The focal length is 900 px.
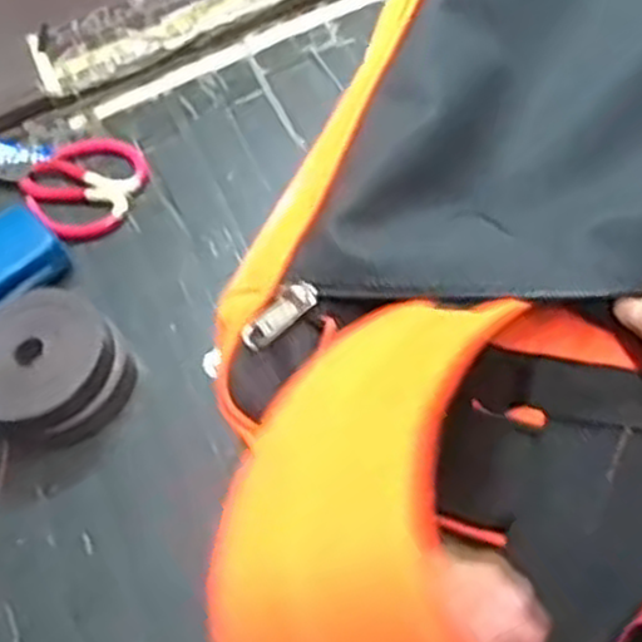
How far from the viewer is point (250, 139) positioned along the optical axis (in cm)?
79.6

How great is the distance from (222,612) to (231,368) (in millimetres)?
164

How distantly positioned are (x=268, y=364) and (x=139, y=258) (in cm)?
33.5

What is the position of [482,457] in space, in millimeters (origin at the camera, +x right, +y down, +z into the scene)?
(79, 64, 437)

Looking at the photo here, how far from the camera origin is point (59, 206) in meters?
0.79

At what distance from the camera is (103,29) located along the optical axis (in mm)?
862

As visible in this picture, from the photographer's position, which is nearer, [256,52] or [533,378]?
[533,378]

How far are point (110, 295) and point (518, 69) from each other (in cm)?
37.7

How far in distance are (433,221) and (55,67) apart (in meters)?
0.52

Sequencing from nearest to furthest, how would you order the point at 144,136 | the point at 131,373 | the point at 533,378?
the point at 533,378 < the point at 131,373 < the point at 144,136

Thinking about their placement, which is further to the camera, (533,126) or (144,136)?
(144,136)

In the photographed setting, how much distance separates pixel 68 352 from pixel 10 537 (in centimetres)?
12.5

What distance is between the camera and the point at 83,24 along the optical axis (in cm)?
87.3

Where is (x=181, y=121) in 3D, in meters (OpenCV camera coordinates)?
(-0.121, -0.181, 0.818)

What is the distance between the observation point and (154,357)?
69.9cm

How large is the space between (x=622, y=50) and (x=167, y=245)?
1.307 feet

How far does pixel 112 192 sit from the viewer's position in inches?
30.77

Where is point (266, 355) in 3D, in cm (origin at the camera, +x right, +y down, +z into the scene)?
(-2.4, 1.5, 44.2)

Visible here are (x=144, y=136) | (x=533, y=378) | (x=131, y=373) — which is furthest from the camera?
(x=144, y=136)

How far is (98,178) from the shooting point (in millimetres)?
790

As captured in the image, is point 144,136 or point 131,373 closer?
point 131,373

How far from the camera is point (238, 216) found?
755 millimetres

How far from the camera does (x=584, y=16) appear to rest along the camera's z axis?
1.702 feet
